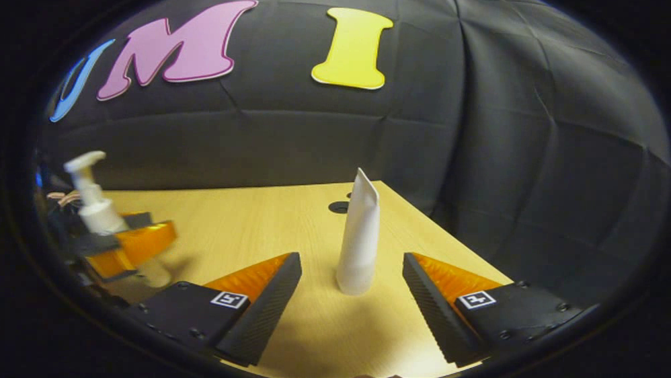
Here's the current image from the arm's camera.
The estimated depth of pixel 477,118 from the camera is 46.2 centimetres.
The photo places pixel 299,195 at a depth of 42.9 centimetres.
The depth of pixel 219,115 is 32.5 centimetres.
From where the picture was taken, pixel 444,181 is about 63.2 centimetres away.
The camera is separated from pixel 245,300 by 7.1 centimetres.
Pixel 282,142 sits 40.5 centimetres from the camera.
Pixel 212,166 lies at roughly 39.0 centimetres from the camera.
